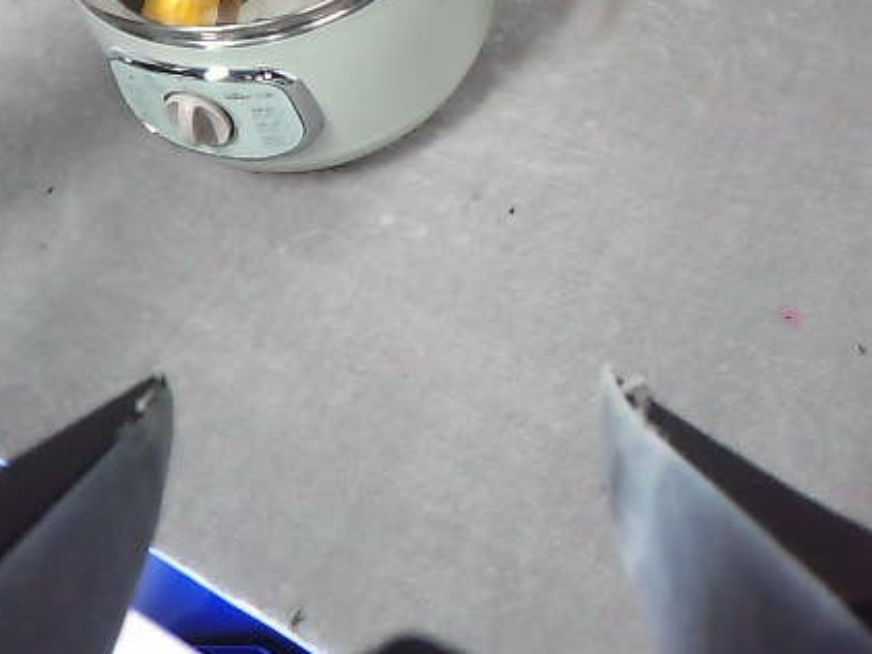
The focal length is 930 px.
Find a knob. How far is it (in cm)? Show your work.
Position in the image: (201, 121)
Edge pixels: (172, 120), (230, 120)
Span in pixels = 230 - 172 = 58 px
True span ≈ 3.2 cm
Depth = focal length * true span / span in pixels = 930 * 3.2 / 58 = 51.3 cm
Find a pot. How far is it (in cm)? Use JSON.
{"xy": [353, 25], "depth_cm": 46.6}
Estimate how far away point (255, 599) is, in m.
0.457
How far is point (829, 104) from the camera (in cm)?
54.5
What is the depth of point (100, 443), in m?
0.103
